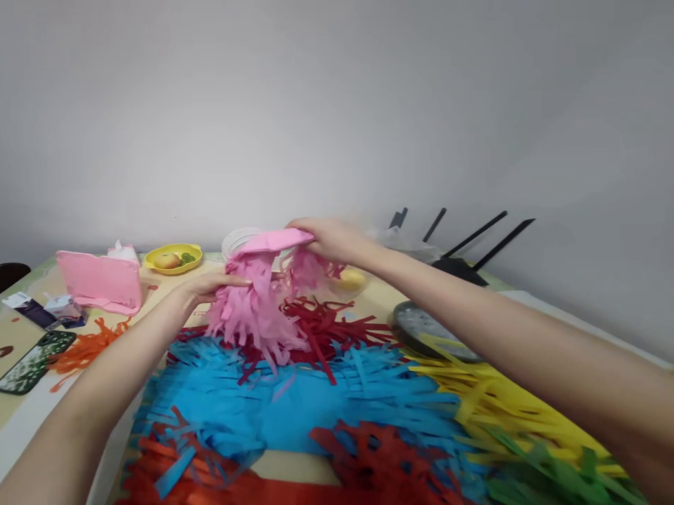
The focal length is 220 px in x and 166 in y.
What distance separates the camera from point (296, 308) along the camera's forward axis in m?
0.55

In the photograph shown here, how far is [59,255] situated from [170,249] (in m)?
0.34

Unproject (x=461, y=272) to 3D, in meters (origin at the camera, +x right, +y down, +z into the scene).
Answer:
(0.330, 0.081, 0.943)

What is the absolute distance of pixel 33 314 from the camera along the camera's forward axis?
9.54 inches

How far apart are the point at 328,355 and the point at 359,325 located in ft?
0.46

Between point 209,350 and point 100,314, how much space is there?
0.33 m

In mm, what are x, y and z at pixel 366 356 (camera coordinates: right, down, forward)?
(47, 245, 472)

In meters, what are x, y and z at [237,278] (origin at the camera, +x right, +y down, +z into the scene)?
(-0.124, 0.050, 0.291)

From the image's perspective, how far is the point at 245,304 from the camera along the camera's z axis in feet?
0.94

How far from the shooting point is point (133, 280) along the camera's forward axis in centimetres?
38.4

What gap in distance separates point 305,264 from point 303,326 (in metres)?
0.22

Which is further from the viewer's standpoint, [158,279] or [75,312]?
[158,279]

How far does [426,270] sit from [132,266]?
1.695 ft

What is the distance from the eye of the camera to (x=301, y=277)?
1.340 feet

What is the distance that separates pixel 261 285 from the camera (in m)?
0.29

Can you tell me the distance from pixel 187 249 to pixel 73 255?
0.35 meters

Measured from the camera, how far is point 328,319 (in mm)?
514

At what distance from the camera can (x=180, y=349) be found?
0.36m

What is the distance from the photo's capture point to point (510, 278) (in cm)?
96.6
